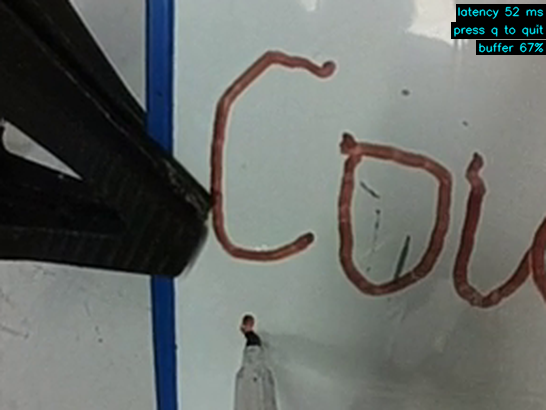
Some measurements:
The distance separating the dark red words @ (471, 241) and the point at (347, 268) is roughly 25mm.
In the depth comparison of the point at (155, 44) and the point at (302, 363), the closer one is the point at (155, 44).
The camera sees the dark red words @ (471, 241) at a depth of 116mm.
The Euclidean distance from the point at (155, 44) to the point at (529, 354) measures 95mm.
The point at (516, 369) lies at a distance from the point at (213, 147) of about 76mm.
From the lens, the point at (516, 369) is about 123mm away.
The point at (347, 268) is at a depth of 126mm.
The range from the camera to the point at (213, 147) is 124mm.
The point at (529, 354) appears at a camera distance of 121mm.
